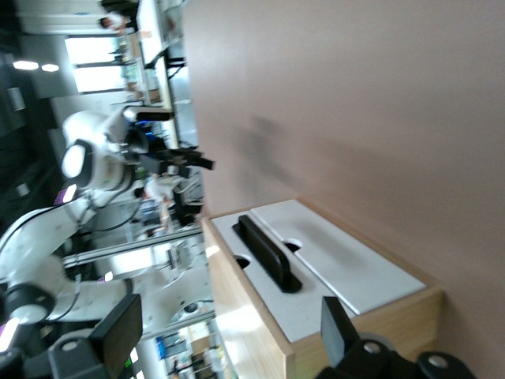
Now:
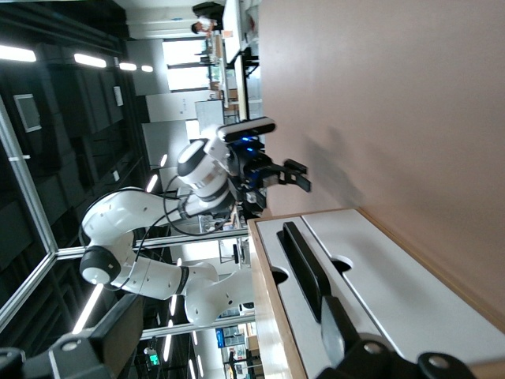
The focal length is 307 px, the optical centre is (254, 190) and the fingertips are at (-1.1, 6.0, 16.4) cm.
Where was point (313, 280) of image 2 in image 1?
[275, 260]
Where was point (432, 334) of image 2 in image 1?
[367, 286]
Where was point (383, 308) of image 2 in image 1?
[330, 274]
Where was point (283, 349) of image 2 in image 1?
[259, 316]
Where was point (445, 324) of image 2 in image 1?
[375, 278]
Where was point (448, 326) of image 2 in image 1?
[378, 279]
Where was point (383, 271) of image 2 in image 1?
[326, 246]
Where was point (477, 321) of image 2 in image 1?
[396, 271]
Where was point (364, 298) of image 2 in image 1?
[315, 268]
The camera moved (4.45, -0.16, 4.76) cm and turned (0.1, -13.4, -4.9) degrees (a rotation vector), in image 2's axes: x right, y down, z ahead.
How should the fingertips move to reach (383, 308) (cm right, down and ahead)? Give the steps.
In image 1: (330, 274)
Lens distortion: small
Corrected for the turn = (330, 274) rotated by (-0.1, 13.4, 4.9) degrees = (404, 292)
Shift in x = 404 - 383 = 21 px
Pixels from centre = 404 - 254 = 150 px
Depth = (focal length * move right - pixels from centre * move ahead) / shift = (307 * 4.45 - 150 * 4.76) / 21 = (1366.15 - 714) / 21 = 652.15 / 21 = 31.1 cm
Right of the camera = (x - centre x) * depth / focal length = (383 - 254) * 31.1 / 307 = 13.1 cm
Down from the camera = (y - centre y) * depth / focal length = (308 - 190) * 31.1 / 307 = 12.0 cm
From the fingertips = (right, down, depth) - fingertips = (13.1, 12.0, 31.1) - (-1.1, 6.0, 16.4) = (14.2, 6.0, 14.7) cm
If I closed now, would that point be between the fingertips? no
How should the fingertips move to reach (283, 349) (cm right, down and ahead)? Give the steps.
In image 1: (259, 316)
Lens distortion: small
Corrected for the turn = (259, 316) rotated by (-0.1, 13.4, 4.9) degrees = (321, 323)
Shift in x = 321 - 283 = 38 px
Pixels from centre = 321 - 254 = 67 px
Depth = (focal length * move right - pixels from centre * move ahead) / shift = (307 * 4.45 - 67 * 4.76) / 38 = (1366.15 - 318.92) / 38 = 1047.23 / 38 = 27.6 cm
Right of the camera = (x - centre x) * depth / focal length = (283 - 254) * 27.6 / 307 = 2.6 cm
Down from the camera = (y - centre y) * depth / focal length = (349 - 190) * 27.6 / 307 = 14.3 cm
From the fingertips = (right, down, depth) - fingertips = (2.6, 14.3, 27.6) - (-1.1, 6.0, 16.4) = (3.7, 8.3, 11.2) cm
If I closed now, would that point be between the fingertips? no
